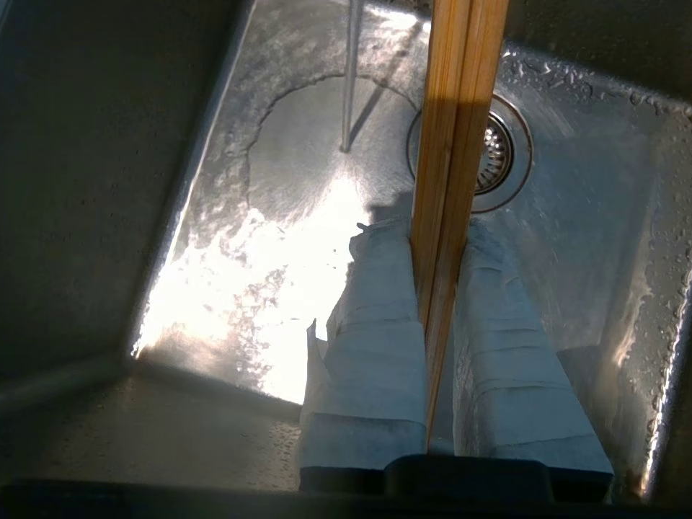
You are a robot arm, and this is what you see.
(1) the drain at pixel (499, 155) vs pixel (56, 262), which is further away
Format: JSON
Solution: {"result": "drain at pixel (499, 155)"}
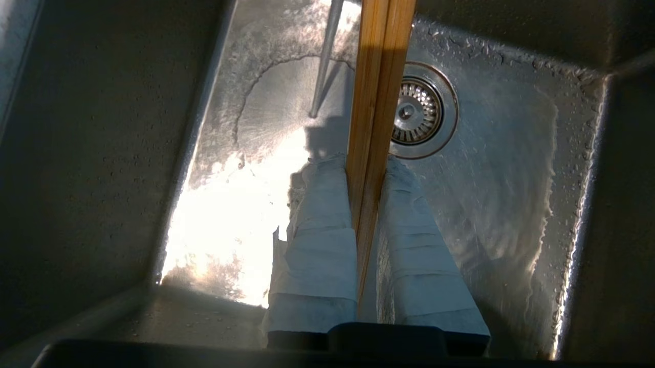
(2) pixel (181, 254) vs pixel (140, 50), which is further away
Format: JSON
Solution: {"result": "pixel (181, 254)"}
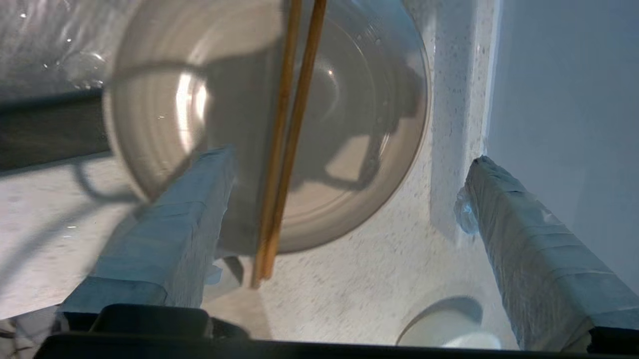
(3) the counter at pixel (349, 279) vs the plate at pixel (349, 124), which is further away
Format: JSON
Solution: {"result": "counter"}
